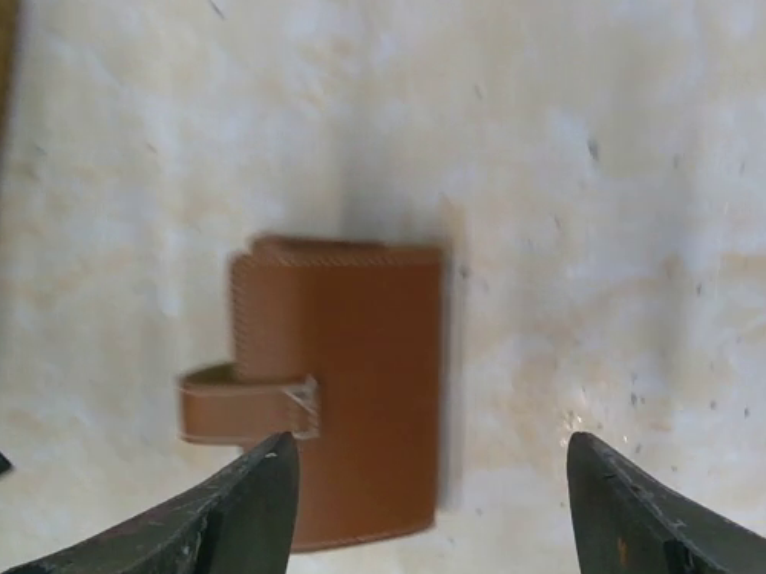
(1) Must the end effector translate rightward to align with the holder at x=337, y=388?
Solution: nope
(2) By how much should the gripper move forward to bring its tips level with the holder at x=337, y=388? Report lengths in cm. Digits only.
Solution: 5.4
